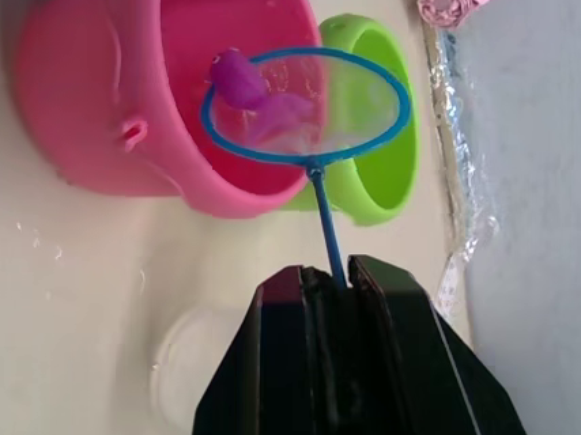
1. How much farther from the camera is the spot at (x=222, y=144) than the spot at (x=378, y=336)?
11.2 centimetres
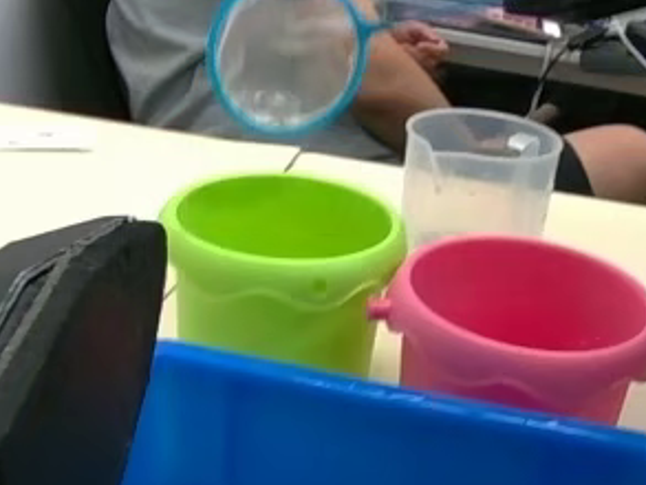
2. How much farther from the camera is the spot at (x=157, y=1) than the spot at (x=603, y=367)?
69.3 centimetres
